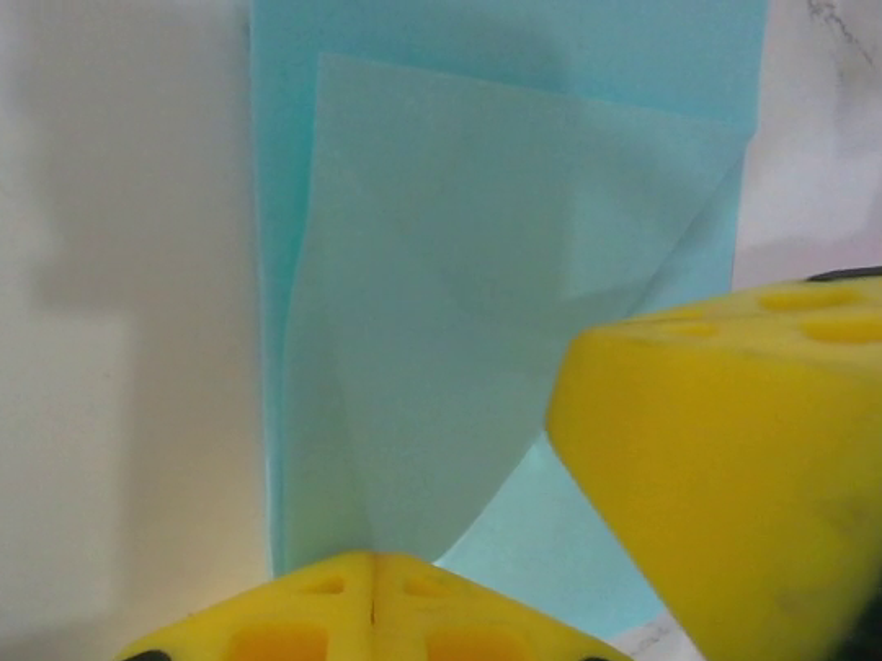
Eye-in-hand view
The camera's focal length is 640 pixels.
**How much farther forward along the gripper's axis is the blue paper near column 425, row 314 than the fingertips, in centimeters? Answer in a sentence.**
I'd say 1.3 cm.

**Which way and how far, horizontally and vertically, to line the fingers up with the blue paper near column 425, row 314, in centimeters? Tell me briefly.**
0.7 cm right and 3.8 cm up.

